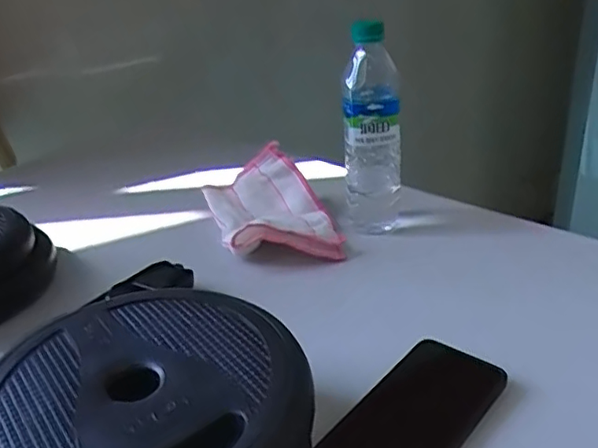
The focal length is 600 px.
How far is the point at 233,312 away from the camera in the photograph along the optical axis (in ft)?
1.353

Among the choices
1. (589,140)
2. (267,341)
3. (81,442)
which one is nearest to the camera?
(81,442)

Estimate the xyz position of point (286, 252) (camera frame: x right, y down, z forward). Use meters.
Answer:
(-0.013, 0.030, 0.628)

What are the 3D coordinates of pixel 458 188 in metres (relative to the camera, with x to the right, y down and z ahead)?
(0.439, -0.099, 1.647)

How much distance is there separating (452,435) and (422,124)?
131.9 cm

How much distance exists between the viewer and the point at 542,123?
1610mm

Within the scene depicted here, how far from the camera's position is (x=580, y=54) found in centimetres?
128.9

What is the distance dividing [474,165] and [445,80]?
243mm

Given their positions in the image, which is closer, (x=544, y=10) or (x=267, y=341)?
(x=267, y=341)

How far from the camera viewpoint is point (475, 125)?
160.0cm

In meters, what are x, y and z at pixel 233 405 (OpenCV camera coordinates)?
(-0.037, 0.101, 0.333)

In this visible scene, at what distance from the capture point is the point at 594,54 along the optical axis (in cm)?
127.6

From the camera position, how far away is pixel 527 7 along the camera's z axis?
1516 mm

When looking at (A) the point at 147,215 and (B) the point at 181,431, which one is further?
(A) the point at 147,215

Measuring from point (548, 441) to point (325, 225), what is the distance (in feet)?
1.069

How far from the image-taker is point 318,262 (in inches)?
24.74

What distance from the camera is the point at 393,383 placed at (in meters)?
0.445

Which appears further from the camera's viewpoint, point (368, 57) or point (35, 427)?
point (368, 57)

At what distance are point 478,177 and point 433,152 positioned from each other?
13.9 centimetres

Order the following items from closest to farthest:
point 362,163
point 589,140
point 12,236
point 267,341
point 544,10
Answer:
point 267,341
point 12,236
point 362,163
point 589,140
point 544,10

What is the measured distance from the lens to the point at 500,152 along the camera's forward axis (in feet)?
5.366

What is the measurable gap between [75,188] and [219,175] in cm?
25.2

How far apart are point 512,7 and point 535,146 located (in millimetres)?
371
